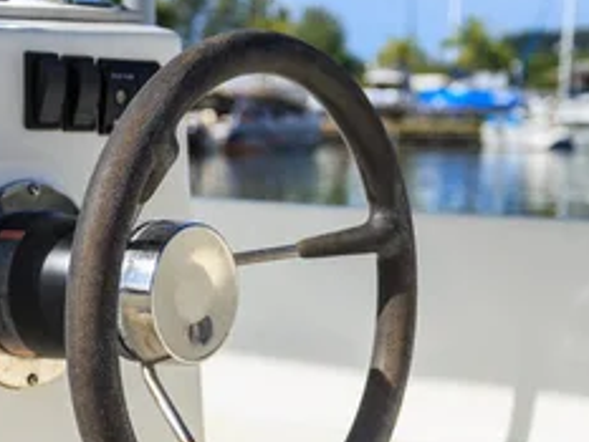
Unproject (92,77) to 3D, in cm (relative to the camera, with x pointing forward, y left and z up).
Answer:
(92, 13, 9)

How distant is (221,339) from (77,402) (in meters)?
0.11

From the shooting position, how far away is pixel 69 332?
682 millimetres

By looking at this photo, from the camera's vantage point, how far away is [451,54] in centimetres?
2018

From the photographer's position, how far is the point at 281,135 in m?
11.7

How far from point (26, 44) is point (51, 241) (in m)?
0.14

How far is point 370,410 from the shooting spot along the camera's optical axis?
862 millimetres

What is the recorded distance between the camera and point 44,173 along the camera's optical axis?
35.9 inches

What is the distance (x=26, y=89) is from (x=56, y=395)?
0.65 ft

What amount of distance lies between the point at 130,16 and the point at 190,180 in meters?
0.12

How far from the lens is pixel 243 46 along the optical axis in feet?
2.49

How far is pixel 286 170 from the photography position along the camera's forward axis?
10043mm

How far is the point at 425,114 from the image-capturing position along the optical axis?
16889 millimetres

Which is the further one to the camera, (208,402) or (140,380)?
(208,402)

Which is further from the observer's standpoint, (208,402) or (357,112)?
(208,402)

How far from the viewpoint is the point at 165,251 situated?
0.73m

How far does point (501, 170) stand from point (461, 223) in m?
13.3

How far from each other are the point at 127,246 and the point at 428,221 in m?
1.02

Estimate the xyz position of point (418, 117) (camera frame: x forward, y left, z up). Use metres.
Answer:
(16.46, -1.43, 1.20)

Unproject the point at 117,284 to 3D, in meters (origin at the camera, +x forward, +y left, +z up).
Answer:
(0.68, 0.08, -0.03)
